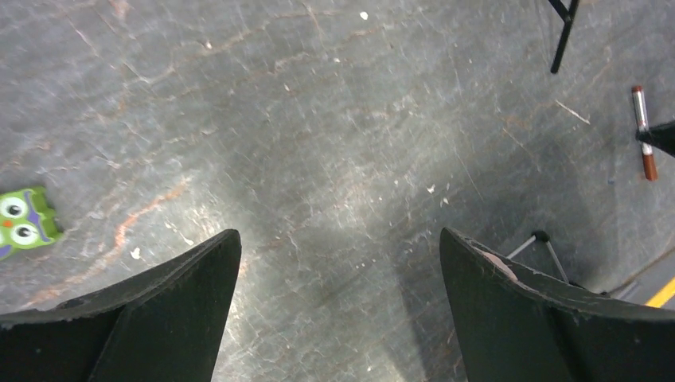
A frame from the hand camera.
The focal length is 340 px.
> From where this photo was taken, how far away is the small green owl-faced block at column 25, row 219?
276 millimeters
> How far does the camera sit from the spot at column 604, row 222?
495 millimeters
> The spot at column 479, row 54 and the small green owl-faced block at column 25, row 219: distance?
471 millimeters
